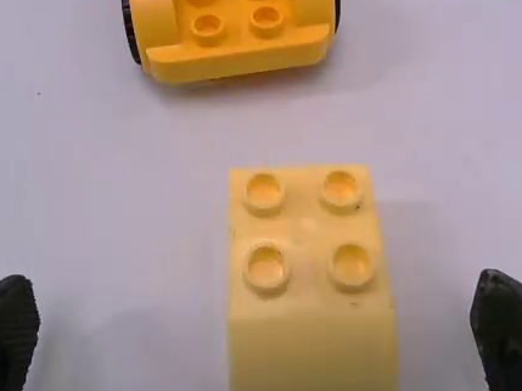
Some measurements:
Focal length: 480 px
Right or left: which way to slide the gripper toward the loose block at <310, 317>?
The answer is right.

